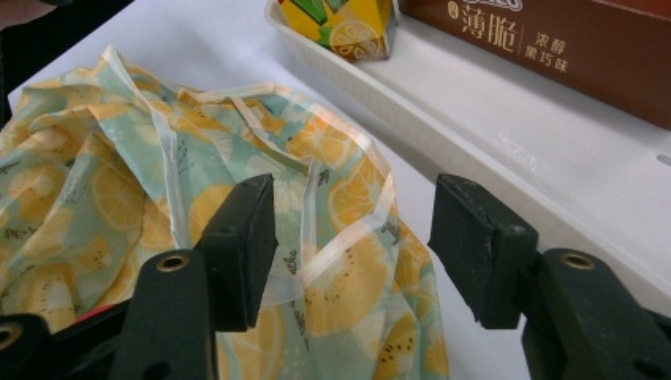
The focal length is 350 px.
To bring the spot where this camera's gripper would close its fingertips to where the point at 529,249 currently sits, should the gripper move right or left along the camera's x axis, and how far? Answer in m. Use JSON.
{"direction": "right", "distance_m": 0.031}

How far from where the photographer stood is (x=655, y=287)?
11.3cm

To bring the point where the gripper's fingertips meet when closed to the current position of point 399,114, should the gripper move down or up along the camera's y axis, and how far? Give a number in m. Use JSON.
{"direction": "up", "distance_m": 0.048}

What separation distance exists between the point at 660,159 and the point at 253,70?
0.897ft

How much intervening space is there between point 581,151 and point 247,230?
17.9cm

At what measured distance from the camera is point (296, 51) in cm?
25.1

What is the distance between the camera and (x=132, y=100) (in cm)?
16.8

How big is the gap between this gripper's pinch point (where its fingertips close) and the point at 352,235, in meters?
0.019

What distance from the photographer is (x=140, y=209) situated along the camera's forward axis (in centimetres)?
24.8

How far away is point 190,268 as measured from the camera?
0.065m

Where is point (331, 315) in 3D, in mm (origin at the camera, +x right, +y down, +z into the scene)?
(-1, 44, 120)

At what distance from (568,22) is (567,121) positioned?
0.049 metres

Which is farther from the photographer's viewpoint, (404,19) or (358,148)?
(404,19)

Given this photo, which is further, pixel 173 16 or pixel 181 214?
pixel 173 16

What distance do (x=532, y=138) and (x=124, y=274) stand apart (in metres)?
0.268

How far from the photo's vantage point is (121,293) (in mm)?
228

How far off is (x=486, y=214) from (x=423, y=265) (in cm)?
9.6

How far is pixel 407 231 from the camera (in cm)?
16.8

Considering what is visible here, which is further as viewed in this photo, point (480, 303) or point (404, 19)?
point (404, 19)

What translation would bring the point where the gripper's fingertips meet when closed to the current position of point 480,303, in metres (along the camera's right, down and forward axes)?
(0.024, 0.019, -0.036)

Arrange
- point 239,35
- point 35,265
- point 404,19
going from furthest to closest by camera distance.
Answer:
1. point 239,35
2. point 404,19
3. point 35,265

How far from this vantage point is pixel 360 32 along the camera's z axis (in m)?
0.232

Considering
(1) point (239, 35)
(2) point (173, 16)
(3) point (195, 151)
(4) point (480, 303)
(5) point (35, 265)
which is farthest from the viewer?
(2) point (173, 16)

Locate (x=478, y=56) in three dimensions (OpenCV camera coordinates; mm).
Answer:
(93, -87, 222)

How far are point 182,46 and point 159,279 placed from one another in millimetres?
350

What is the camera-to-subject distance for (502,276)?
71 mm

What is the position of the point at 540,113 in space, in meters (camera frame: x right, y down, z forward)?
(0.115, -0.043, 0.191)
